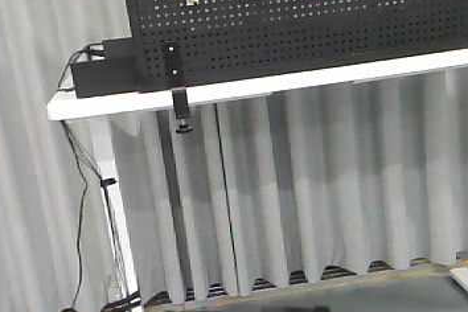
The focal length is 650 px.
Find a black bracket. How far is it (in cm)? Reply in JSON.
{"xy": [172, 54], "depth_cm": 126.3}
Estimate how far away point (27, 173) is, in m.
2.016
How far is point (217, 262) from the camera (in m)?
2.161
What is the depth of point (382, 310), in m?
2.024
